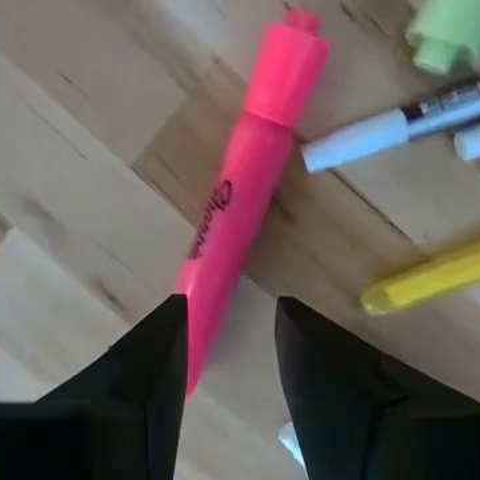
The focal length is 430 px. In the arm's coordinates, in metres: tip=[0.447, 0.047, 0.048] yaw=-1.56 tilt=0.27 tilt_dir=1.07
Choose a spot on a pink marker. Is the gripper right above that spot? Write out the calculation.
Pink marker: at (238, 200)
Spot straight below the gripper: (256, 280)
Error right in the picture ≈ -0.004 m
Error up in the picture ≈ 0.028 m
Picture right, in the arm's axes = (cos(yaw), sin(yaw)) = (cos(-1.56), sin(-1.56)) = (0.011, -1.000)
Picture up, in the arm's axes = (-sin(yaw), cos(yaw)) = (1.000, 0.011)
Move = error right × picture right + error up × picture up = -0.004 × (0.011, -1.000) + 0.028 × (1.000, 0.011) = (0.028, 0.004) m
Goal = tip + move = (0.447, 0.047) + (0.028, 0.004) = (0.475, 0.051) m
Length of the move = √(0.028² + 0.004²) = 0.028 m
Lined up (within 0.02 m)? 0.028 ≥ 0.02, so no
